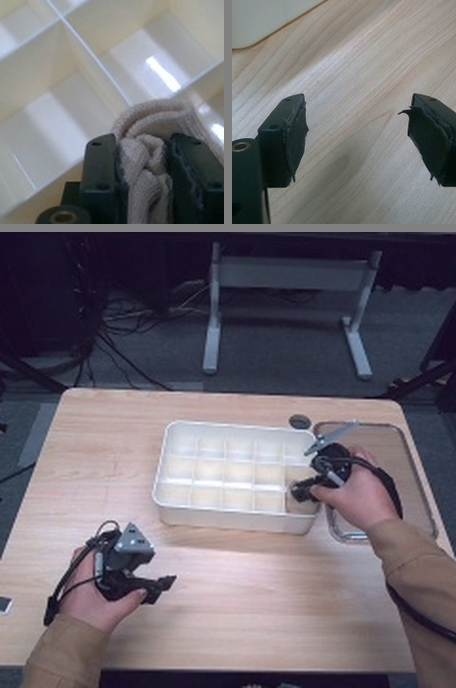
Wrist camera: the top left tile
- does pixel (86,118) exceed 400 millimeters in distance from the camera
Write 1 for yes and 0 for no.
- 0
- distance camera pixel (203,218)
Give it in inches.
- 2.8 inches
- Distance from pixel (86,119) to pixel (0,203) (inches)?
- 2.6 inches
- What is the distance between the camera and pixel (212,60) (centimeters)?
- 19.1 centimeters
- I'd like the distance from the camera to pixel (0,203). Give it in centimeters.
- 13.5 centimeters
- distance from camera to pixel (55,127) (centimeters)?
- 18.4 centimeters
